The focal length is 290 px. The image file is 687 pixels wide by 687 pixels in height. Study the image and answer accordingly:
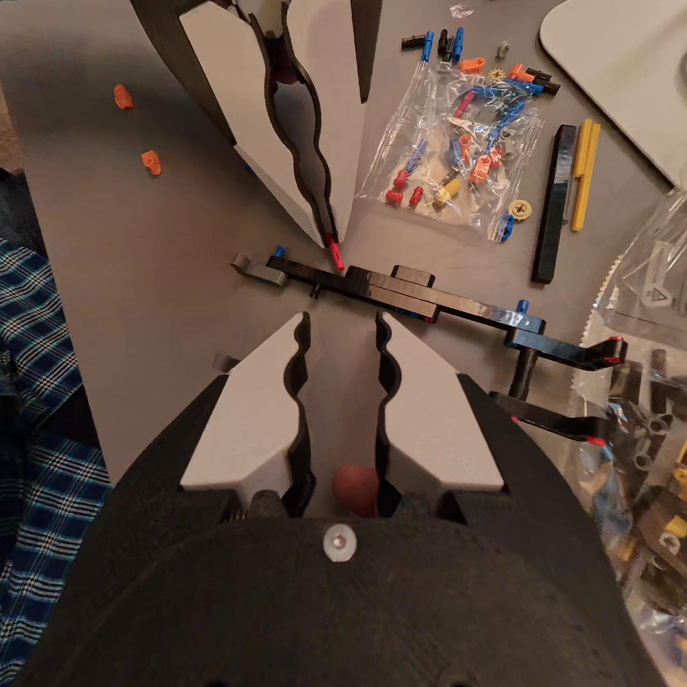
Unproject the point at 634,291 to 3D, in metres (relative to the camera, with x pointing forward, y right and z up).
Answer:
(0.151, 0.152, 0.027)

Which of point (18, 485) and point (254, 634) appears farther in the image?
point (18, 485)

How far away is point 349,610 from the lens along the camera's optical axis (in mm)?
42

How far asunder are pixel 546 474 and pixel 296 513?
12.1 cm

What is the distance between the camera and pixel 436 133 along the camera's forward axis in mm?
186

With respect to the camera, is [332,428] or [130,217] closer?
[332,428]

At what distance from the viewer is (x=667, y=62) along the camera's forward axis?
0.584 feet

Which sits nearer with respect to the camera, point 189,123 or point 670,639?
point 670,639

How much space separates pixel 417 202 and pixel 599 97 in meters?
0.131

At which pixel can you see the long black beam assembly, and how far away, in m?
(394, 293), 0.154 m

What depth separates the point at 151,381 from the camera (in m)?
0.170

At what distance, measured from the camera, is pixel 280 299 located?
0.174 meters

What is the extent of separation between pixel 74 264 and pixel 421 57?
27.8 cm

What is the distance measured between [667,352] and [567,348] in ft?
0.190

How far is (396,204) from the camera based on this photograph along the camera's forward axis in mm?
178

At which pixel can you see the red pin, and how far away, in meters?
(334, 254), 0.168 meters

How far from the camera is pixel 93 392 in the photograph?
0.564 ft

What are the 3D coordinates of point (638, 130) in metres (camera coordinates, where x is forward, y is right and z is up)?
(0.170, 0.174, 0.125)

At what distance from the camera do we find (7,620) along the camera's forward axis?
0.521 feet
